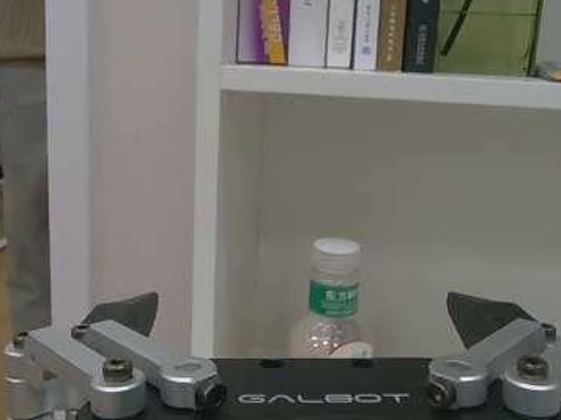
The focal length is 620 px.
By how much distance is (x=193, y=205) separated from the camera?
0.743m

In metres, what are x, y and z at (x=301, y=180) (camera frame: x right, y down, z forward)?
(0.024, -0.035, 0.710)

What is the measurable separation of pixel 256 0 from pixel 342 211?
11.63 inches

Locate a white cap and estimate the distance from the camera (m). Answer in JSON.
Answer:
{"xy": [336, 249], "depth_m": 0.505}

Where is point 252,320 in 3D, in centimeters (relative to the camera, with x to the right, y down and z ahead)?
(-3.3, 12.9, 74.5)

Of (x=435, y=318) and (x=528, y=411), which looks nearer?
(x=528, y=411)

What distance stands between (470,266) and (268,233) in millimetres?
234

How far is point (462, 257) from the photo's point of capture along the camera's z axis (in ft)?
2.343

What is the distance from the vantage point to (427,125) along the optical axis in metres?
0.679

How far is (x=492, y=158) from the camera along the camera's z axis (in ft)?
2.234

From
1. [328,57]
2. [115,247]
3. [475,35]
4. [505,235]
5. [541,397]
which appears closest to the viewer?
[541,397]

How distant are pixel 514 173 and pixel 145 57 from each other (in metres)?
0.436

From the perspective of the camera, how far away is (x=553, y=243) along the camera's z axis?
2.290 ft

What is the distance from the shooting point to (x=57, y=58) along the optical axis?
2.304 ft

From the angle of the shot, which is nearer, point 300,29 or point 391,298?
point 300,29

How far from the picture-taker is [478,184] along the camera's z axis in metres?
0.690

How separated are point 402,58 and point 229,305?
0.266m

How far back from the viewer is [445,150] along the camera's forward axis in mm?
684
